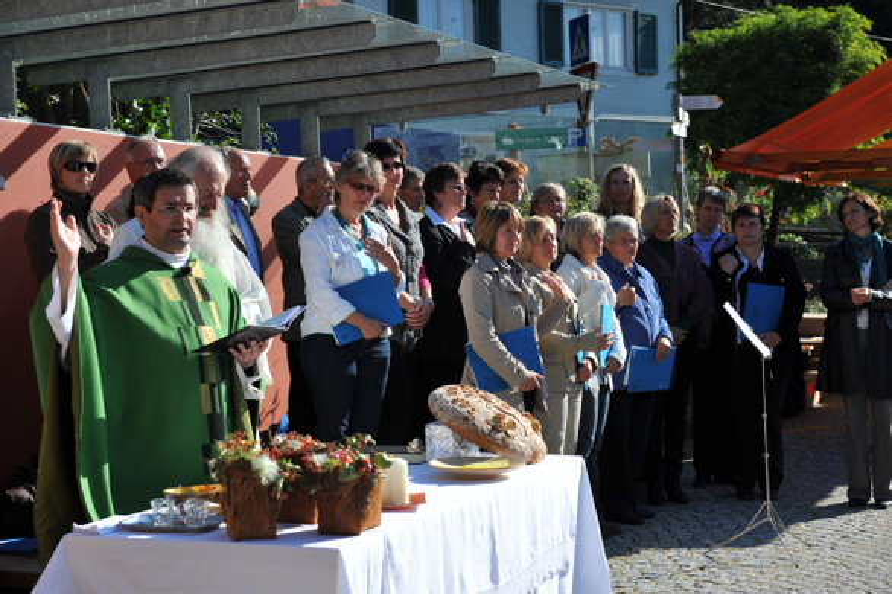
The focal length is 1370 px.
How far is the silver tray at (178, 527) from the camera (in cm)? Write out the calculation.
Edges: (120, 521), (220, 525)
True size ~ 28.8 cm
Apparent size = sqrt((220 - 120)**2 + (525 - 521)**2) = 100 px
Depth = focal length * true size / apparent size = 1370 * 28.8 / 100 = 394.6 cm
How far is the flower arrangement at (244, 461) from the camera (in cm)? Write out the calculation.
Edges: (212, 464), (286, 476)
True size ~ 21.3 cm
Apparent size = sqrt((286 - 212)**2 + (476 - 464)**2) = 75 px
Depth = focal length * true size / apparent size = 1370 * 21.3 / 75 = 389.1 cm
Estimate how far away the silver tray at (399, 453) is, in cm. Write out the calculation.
Edges: (366, 447), (426, 461)
True size ~ 23.7 cm
Apparent size = sqrt((426 - 366)**2 + (461 - 447)**2) = 62 px
Depth = focal length * true size / apparent size = 1370 * 23.7 / 62 = 523.7 cm
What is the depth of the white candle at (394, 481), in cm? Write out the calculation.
Edges: (396, 457), (396, 506)
True size ~ 15.2 cm
Apparent size = 506 - 457 = 49 px
Depth = focal length * true size / apparent size = 1370 * 15.2 / 49 = 425.0 cm
